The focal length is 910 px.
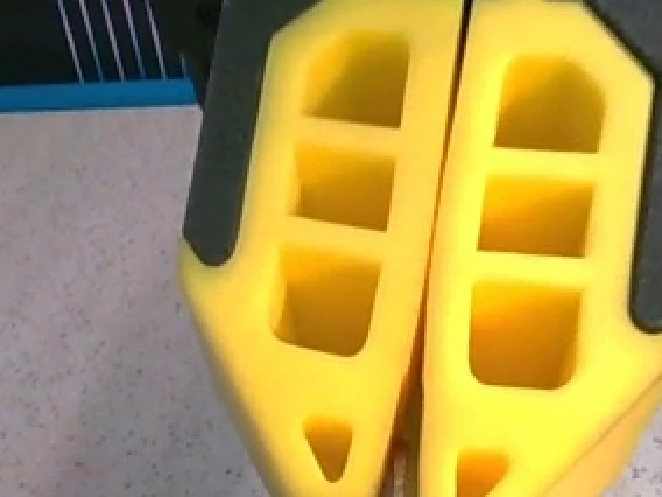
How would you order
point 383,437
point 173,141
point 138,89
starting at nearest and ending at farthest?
1. point 383,437
2. point 173,141
3. point 138,89

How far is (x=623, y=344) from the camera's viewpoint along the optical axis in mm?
86

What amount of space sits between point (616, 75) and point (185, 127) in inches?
22.93

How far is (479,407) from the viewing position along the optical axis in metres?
0.086

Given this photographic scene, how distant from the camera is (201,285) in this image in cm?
9.2

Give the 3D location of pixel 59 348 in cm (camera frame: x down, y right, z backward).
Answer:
(5.1, -13.7, -45.6)

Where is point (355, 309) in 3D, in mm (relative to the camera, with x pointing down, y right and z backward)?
(7, 3, -96)

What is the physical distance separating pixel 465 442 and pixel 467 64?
0.038 m

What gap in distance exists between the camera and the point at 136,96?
28.68 inches

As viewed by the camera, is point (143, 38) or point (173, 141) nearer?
point (173, 141)

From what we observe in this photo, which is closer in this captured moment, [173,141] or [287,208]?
[287,208]

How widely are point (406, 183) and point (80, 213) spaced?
505 millimetres

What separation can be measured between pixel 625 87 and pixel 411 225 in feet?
0.082

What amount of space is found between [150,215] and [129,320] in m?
0.105

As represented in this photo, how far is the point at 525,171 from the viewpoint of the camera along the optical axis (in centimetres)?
9.0

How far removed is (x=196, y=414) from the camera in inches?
15.90

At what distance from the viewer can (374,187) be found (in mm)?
95

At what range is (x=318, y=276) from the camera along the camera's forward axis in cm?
9.4

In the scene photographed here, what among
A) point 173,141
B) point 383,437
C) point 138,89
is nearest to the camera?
point 383,437

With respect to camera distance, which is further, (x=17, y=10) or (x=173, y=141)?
(x=17, y=10)

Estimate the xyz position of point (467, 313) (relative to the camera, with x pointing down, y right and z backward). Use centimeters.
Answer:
(0.6, 1.3, -8.9)

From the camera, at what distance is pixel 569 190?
90 millimetres
